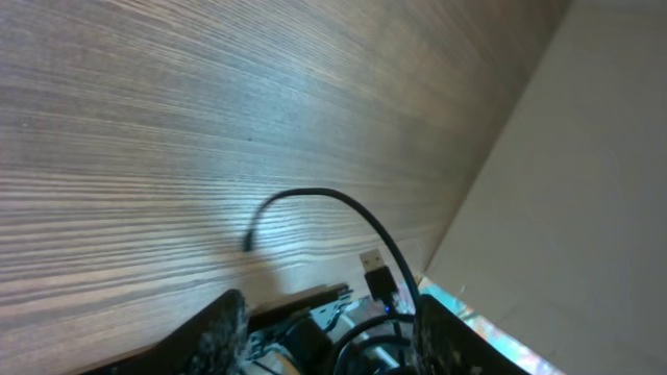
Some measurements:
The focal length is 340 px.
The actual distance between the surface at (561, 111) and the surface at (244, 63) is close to 75.3 cm.
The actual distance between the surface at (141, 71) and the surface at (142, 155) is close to 6.9 cm.
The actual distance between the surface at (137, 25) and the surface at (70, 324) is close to 27.2 cm.
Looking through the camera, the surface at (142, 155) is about 27.9 cm away.
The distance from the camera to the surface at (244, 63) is 30.1 cm.
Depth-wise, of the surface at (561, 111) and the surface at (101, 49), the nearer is the surface at (101, 49).
